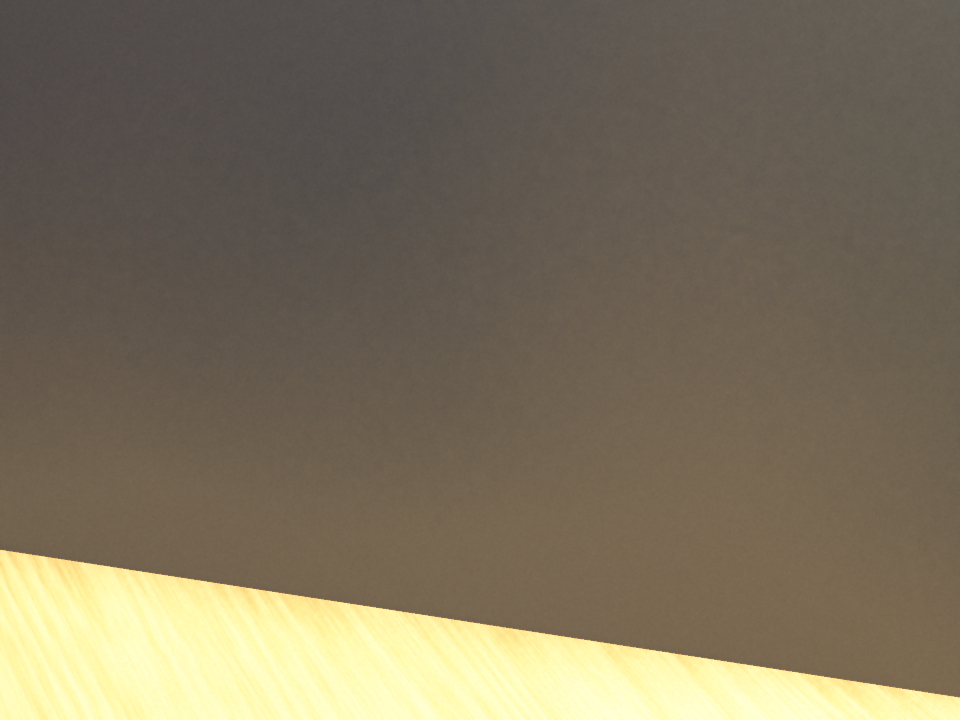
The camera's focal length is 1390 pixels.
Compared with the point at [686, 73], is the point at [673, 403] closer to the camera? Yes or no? No
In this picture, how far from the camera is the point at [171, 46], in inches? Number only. 11
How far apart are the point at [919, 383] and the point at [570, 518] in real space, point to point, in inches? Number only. 3
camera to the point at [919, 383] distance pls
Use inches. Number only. 11
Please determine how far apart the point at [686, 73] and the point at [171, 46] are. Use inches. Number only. 4
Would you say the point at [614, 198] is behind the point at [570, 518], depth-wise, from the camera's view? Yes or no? No
